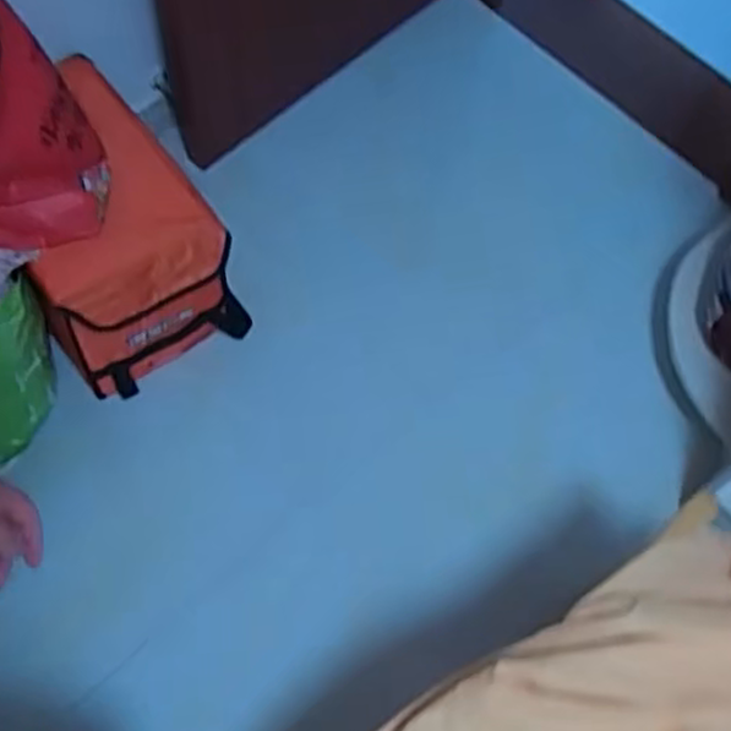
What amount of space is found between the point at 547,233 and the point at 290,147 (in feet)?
1.793

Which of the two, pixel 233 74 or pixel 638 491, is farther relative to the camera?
pixel 233 74

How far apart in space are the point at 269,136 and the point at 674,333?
0.868 metres

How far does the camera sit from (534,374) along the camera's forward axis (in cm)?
169.7

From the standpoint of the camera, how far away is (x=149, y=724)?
52.24 inches

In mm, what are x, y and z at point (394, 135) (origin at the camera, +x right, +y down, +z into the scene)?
(60, -470, 1835)

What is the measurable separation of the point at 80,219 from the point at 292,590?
70.3cm

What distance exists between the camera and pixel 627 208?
1788 mm

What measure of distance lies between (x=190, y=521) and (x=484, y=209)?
2.786 feet

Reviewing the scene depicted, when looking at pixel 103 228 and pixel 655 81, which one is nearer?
pixel 103 228

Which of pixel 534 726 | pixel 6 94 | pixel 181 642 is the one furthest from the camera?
pixel 181 642

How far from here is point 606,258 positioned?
1766 mm

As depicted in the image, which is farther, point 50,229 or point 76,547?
point 76,547

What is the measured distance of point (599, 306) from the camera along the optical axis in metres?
1.731

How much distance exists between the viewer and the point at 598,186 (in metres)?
1.815

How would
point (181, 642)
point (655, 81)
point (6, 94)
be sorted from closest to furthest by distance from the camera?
point (6, 94) → point (181, 642) → point (655, 81)

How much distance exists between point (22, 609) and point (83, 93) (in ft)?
2.763

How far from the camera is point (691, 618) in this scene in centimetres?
93.1

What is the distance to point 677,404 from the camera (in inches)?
63.97

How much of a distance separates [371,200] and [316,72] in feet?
1.027

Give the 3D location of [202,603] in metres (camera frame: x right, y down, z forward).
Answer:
(-0.277, 0.404, 1.467)

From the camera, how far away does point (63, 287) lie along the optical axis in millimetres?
1268

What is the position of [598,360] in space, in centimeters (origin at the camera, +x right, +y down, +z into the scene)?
(44.2, -0.8, 168.0)
